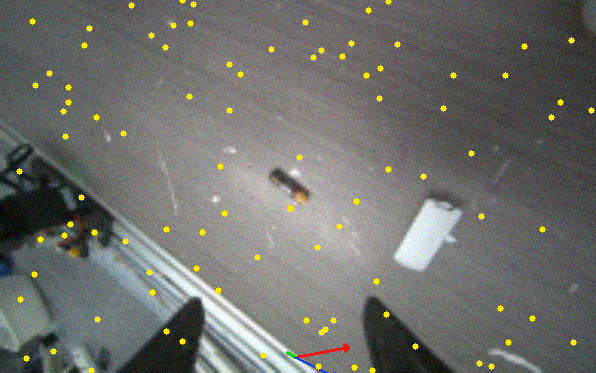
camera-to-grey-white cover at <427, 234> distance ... 0.17 m
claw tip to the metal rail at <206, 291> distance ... 0.24 m
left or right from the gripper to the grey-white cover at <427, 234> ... right
